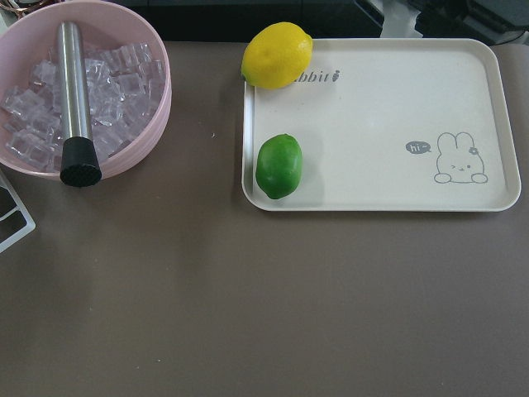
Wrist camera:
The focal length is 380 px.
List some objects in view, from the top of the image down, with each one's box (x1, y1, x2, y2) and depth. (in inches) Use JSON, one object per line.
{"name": "pink bucket", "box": [0, 0, 172, 180], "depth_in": 16.6}
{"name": "metal muddler", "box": [57, 22, 102, 187], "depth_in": 12.4}
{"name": "yellow lemon", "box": [241, 22, 312, 89], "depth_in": 16.7}
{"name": "white rectangular tray", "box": [242, 39, 521, 212], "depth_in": 18.1}
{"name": "clear ice cube", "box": [84, 58, 111, 84], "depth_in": 16.1}
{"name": "clear ice cube", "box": [30, 60, 58, 85], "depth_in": 16.0}
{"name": "clear ice cube", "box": [138, 60, 165, 84], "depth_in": 16.1}
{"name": "clear ice cube", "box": [116, 73, 145, 96], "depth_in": 16.3}
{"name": "clear ice cube", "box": [147, 80, 164, 112], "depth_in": 15.9}
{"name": "clear ice cube", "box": [35, 85, 54, 110], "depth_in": 16.1}
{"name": "clear ice cube", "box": [93, 99, 123, 126], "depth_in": 15.8}
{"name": "clear ice cube", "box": [27, 107, 60, 136], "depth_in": 15.9}
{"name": "clear ice cube", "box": [3, 115, 26, 134], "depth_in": 15.7}
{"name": "green lime", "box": [255, 134, 303, 199], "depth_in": 15.7}
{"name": "clear ice cube", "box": [26, 142, 52, 171], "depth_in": 15.2}
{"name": "clear ice cube", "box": [46, 145, 62, 172], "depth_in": 15.4}
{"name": "white rectangular tray", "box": [0, 170, 36, 253], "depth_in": 17.0}

